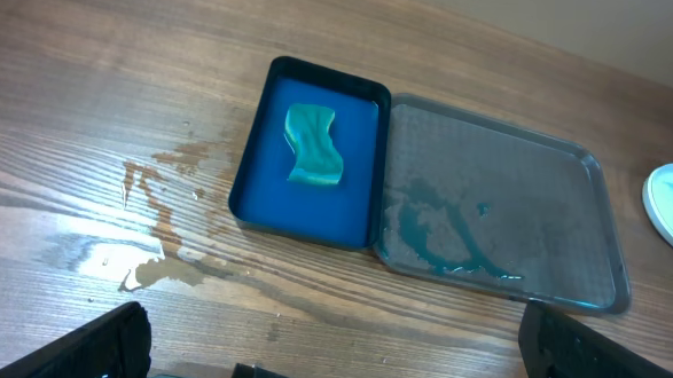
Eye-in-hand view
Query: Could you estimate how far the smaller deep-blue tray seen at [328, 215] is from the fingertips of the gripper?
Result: 39.4cm.
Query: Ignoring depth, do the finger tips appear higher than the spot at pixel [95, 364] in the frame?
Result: Yes.
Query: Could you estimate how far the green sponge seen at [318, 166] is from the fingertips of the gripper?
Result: 39.7cm.
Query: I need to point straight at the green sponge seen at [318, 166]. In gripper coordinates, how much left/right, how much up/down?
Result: Left by 2.2cm, down by 11.5cm.
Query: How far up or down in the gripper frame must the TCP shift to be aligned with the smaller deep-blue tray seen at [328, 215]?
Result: Down by 17.4cm.
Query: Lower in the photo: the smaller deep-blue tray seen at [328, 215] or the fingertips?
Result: The fingertips.
